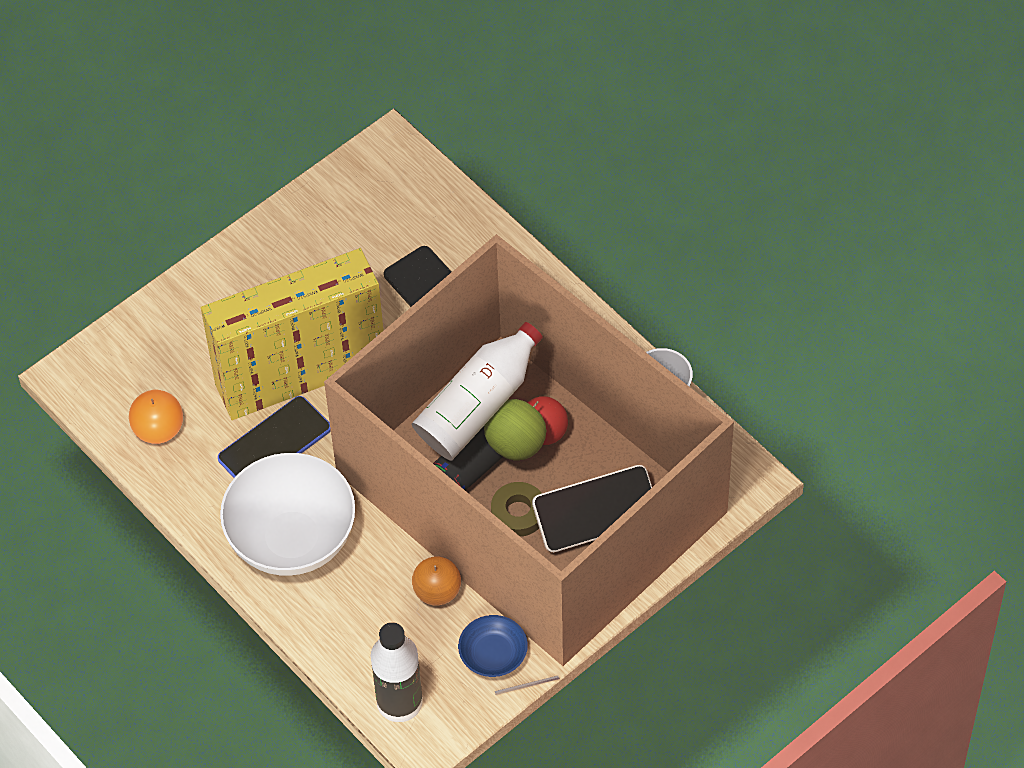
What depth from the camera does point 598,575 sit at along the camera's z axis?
3.840m

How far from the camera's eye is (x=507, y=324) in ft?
13.632

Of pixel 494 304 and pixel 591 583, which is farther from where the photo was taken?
pixel 494 304

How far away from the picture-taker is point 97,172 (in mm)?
5180

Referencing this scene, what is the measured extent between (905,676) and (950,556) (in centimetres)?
102.0

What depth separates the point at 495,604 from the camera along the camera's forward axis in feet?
13.050

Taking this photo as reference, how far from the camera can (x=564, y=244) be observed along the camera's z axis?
5086 millimetres

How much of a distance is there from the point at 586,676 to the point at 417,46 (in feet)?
3.910

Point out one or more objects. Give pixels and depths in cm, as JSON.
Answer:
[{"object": "phone", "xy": [277, 435], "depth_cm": 411.9}]

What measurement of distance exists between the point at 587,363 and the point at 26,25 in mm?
1677

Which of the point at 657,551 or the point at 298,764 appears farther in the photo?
the point at 298,764

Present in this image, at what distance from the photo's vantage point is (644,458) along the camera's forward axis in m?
4.095

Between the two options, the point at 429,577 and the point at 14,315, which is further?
the point at 14,315

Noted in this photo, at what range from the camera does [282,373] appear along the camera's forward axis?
410.1 cm

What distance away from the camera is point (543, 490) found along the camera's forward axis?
4.073 m

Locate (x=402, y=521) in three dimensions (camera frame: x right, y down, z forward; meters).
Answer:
(-0.137, 0.173, 4.031)

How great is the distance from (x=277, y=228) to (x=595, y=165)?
986 mm

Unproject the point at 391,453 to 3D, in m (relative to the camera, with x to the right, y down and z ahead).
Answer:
(-0.146, 0.084, 3.900)
